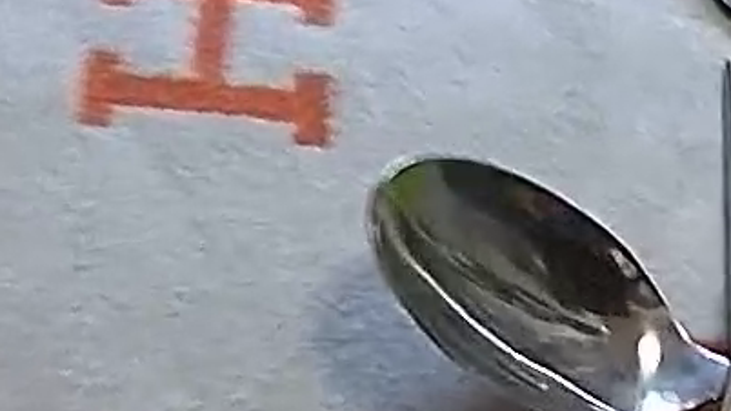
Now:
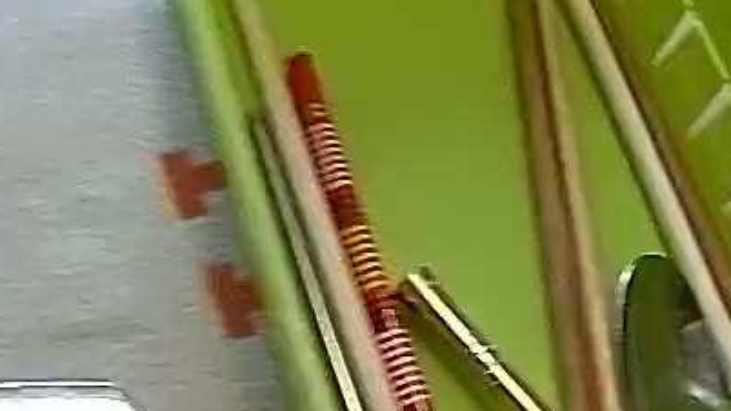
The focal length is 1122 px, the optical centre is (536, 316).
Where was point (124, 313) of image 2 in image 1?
out of view
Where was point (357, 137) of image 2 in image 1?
out of view
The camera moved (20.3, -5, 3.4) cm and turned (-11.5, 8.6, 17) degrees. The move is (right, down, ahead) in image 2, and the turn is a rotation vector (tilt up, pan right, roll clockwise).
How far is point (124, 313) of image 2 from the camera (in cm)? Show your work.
In image 1: out of view, so can't triangulate
Depth by eye ≈ 21.2 cm
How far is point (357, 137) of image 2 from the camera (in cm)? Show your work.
In image 1: out of view, so can't triangulate
Depth by eye ≈ 24.0 cm
